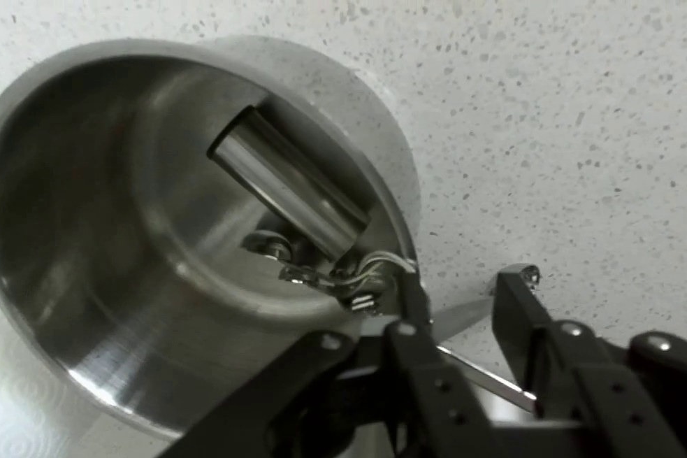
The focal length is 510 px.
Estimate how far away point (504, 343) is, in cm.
16.5
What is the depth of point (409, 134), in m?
0.254
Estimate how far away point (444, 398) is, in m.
0.094
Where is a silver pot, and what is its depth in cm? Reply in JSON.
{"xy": [156, 312], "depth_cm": 26.8}
